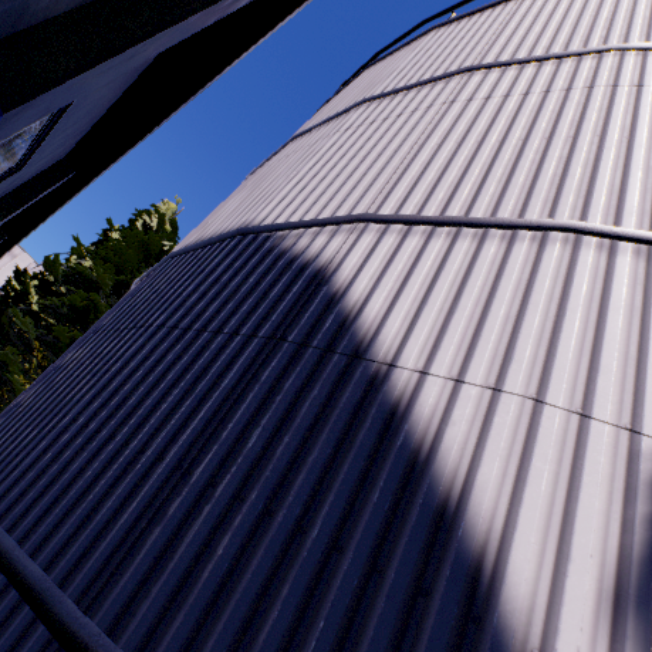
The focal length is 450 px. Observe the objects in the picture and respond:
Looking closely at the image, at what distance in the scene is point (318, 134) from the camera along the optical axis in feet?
20.9

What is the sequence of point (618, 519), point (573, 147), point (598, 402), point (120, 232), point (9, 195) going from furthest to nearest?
point (120, 232) → point (9, 195) → point (573, 147) → point (598, 402) → point (618, 519)

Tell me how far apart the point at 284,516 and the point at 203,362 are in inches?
52.5

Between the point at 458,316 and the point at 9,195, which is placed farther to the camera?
the point at 9,195

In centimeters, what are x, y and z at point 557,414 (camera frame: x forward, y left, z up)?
(216, -104, -39)

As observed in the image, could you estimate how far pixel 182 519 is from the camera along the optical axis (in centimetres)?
227

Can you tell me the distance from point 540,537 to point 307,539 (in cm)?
92

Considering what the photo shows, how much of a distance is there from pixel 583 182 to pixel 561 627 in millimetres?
2763

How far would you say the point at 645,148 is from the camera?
11.2 ft

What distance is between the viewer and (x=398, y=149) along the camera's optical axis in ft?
14.6

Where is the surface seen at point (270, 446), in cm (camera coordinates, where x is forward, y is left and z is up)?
(242, 30, -62)

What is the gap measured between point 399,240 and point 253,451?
1837 millimetres

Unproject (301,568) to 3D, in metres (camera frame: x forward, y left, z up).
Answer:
(1.97, 0.11, -1.00)

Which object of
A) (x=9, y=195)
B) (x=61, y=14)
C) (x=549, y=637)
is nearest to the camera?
(x=549, y=637)

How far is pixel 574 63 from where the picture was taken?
4661 mm

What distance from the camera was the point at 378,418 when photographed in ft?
7.77

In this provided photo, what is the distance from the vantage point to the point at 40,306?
1478cm

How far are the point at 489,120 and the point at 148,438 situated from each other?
160 inches

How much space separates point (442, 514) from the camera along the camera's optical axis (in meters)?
1.97

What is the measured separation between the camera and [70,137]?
10.4 metres

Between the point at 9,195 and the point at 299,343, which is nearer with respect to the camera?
the point at 299,343

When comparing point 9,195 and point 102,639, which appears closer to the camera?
point 102,639

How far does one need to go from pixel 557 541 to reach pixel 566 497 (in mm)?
181
